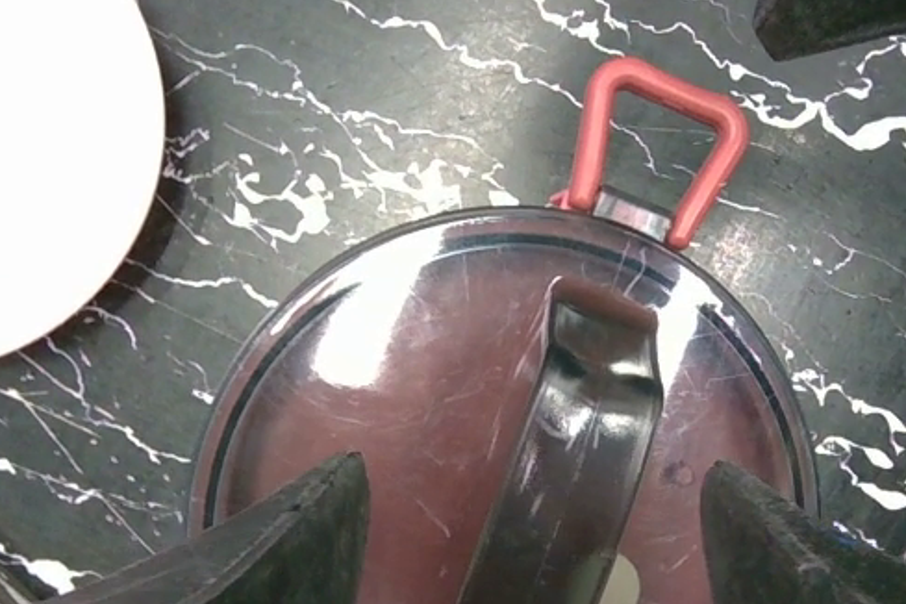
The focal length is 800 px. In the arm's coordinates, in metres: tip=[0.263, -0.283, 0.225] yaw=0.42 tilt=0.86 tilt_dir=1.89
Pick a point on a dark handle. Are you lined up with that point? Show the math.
Dark handle: at (560, 534)
Spot straight below the gripper: (530, 469)
Gap right in the image ≈ 0.004 m
Gap up in the image ≈ -0.010 m
Image right, in the arm's axes = (cos(yaw), sin(yaw)) = (cos(0.42), sin(0.42)) = (0.913, 0.408)
Image up, in the arm's axes = (-sin(yaw), cos(yaw)) = (-0.408, 0.913)
Move = gap right × image right + gap up × image up = 0.004 × (0.913, 0.408) + (-0.010) × (-0.408, 0.913) = (0.008, -0.007) m
New position = tip + move = (0.263, -0.283) + (0.008, -0.007) = (0.271, -0.290) m
Distance to move = √(0.008² + (-0.007)²) = 0.011 m
Lined up (within 0.02 m)? 0.011 < 0.02, so yes
